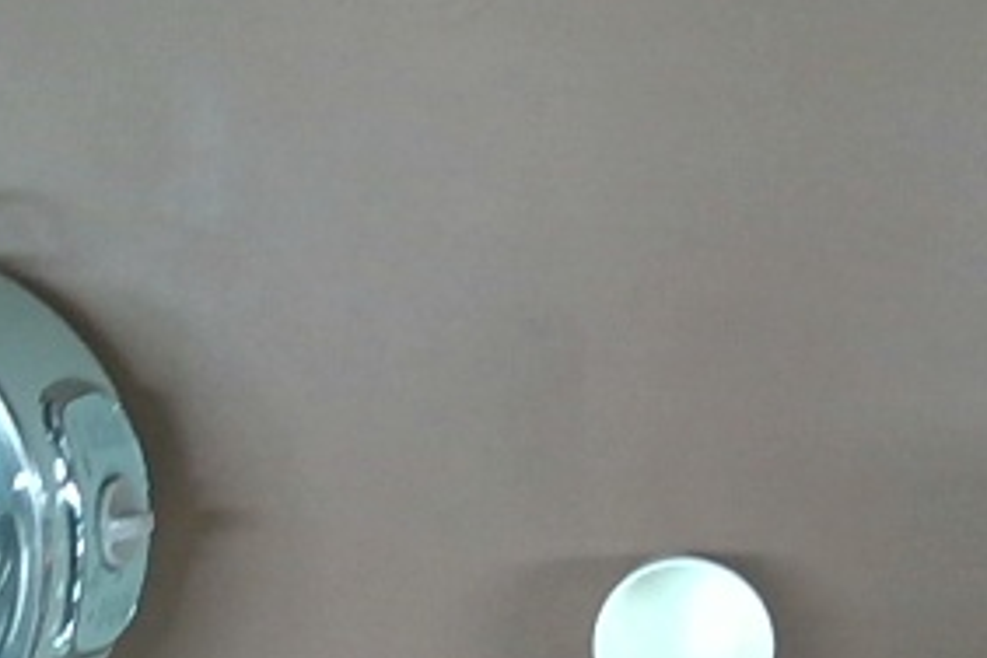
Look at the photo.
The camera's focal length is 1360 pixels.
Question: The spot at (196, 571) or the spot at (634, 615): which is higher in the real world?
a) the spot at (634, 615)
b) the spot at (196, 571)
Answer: a)

